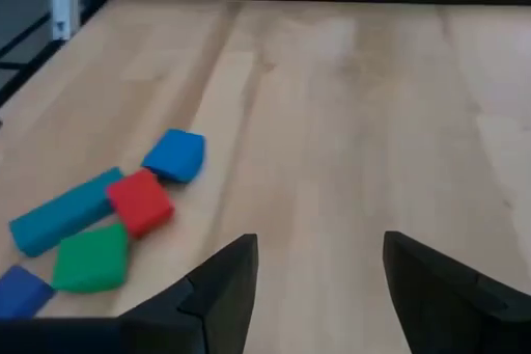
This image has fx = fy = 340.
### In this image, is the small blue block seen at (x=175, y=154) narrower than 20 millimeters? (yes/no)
no

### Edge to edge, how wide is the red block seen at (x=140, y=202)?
32 millimeters

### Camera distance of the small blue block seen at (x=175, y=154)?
232 millimeters

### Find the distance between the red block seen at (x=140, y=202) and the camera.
209 millimeters

